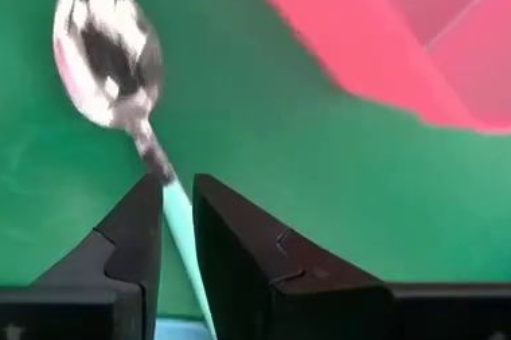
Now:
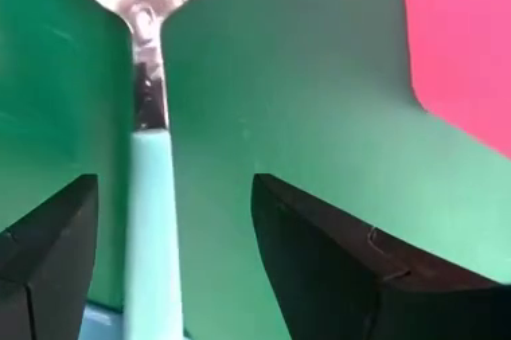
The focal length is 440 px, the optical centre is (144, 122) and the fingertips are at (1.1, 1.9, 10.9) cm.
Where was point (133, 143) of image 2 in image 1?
[163, 195]
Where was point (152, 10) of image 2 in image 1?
[135, 116]
